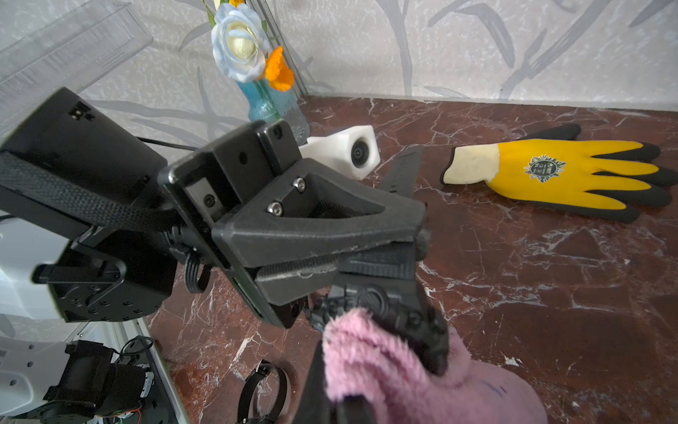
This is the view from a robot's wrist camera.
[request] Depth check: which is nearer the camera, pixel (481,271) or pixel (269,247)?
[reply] Pixel (269,247).
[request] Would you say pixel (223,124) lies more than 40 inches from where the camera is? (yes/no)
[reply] No.
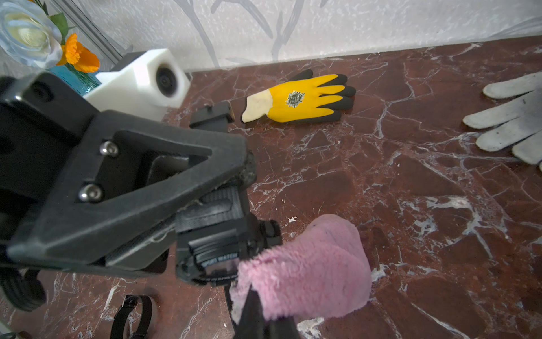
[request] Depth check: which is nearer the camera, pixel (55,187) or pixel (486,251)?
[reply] Pixel (55,187).
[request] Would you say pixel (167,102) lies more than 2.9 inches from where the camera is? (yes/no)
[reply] Yes.
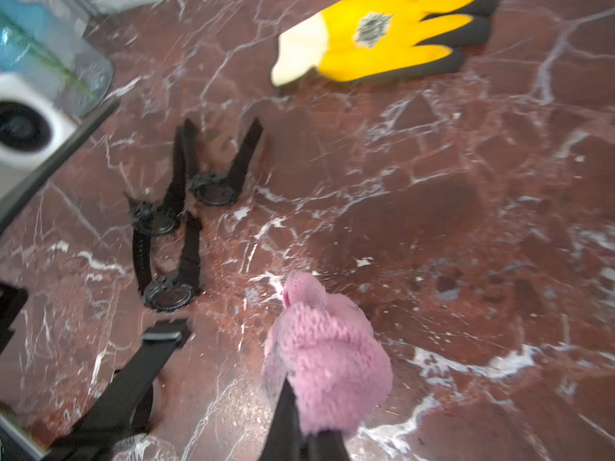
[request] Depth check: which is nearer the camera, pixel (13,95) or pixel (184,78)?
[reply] Pixel (13,95).
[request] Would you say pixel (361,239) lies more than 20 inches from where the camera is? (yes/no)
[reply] No.
